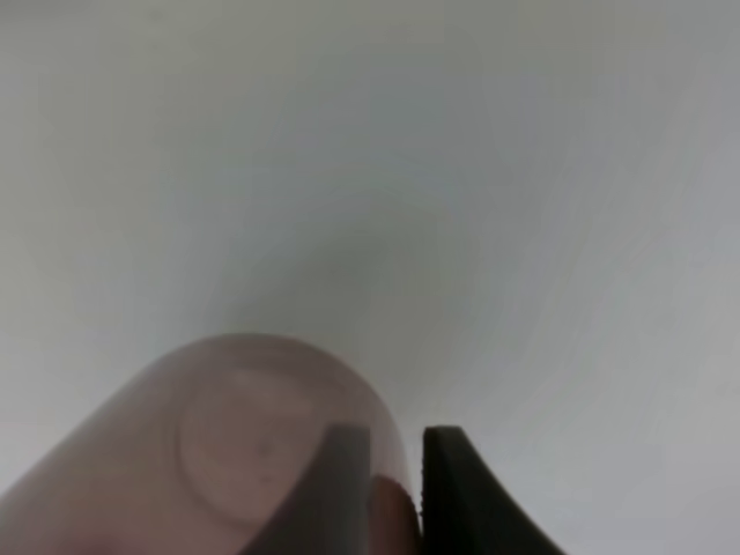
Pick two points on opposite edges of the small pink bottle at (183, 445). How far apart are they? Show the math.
Actual size ~ 9.3 cm
Edges: (61, 445), (400, 445)
Size in the image = 400 - 61 = 339 px
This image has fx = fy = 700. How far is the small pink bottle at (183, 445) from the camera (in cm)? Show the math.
Depth = focal length * actual size / size in the image = 700 * 9.3 / 339 = 19.2 cm
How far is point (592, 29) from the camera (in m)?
0.178
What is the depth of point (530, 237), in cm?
18.7
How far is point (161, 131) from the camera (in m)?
0.184
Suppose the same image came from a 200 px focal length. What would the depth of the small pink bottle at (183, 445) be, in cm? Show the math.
Depth = focal length * actual size / size in the image = 200 * 9.3 / 339 = 5.5 cm
